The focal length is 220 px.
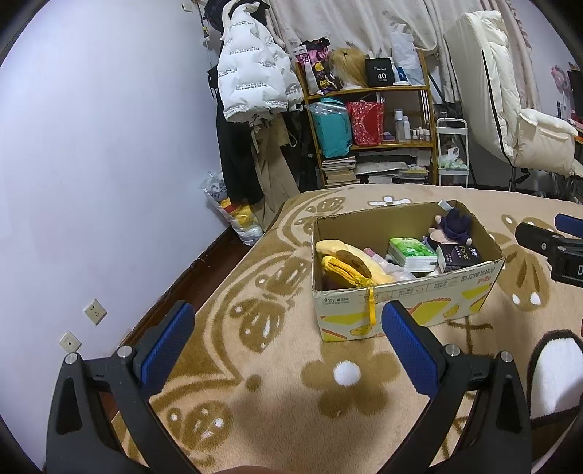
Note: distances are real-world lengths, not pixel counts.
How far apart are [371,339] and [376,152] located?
1159 millimetres

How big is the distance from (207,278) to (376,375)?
1.19m

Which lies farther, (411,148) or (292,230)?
(411,148)

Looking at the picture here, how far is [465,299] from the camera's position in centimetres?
21.3

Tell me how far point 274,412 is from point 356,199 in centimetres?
53.0

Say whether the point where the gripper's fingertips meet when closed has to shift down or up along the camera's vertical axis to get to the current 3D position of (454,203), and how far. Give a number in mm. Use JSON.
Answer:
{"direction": "up", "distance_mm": 90}

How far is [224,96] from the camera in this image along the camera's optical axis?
787 millimetres

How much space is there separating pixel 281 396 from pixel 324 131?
1163mm

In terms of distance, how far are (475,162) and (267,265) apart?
154.7 cm

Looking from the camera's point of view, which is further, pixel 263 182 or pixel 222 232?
pixel 222 232

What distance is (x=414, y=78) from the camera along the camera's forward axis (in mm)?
811

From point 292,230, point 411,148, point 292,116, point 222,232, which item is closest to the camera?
point 292,230

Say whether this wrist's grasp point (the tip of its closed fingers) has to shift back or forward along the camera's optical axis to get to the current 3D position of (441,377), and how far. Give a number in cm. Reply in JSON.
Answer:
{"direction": "back", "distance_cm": 7.9}

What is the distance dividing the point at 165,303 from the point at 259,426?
1022 millimetres

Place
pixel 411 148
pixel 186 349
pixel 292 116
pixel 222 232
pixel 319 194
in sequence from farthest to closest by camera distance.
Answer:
1. pixel 222 232
2. pixel 292 116
3. pixel 411 148
4. pixel 319 194
5. pixel 186 349

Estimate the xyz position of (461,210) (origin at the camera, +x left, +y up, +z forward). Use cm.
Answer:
(-27.0, 4.4, 27.4)

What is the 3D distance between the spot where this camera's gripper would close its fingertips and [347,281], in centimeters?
11.9

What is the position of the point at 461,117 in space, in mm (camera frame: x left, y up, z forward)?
(-900, 625, 777)

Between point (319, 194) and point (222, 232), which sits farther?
point (222, 232)

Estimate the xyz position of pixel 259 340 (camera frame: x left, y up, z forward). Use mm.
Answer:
(43, -154, 314)

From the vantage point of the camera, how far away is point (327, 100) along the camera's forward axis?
3.368ft

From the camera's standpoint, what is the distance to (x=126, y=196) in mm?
812

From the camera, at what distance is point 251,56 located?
29.40 inches

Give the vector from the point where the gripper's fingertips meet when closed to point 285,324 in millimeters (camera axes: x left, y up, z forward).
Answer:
(4, -93, 186)

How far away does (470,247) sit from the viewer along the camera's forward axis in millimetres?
245

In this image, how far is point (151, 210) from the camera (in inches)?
37.15

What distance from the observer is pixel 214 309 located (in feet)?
1.27
